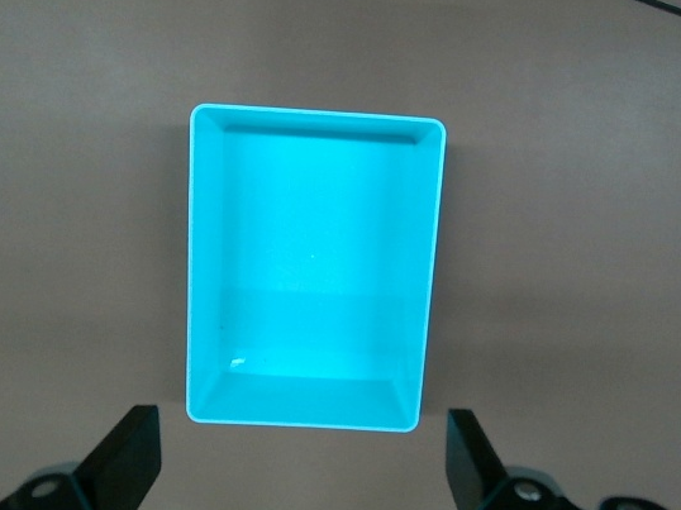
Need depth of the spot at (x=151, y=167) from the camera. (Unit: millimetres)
Roughly 543 millimetres.

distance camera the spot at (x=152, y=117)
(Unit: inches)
21.0 inches from the camera.

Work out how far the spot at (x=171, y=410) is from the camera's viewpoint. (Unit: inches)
23.3 inches.

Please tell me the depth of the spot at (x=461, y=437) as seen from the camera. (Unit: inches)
Approximately 5.2 inches.

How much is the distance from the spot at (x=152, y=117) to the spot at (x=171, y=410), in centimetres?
About 34.4 centimetres apart.

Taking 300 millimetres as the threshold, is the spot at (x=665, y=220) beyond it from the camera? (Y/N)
Y

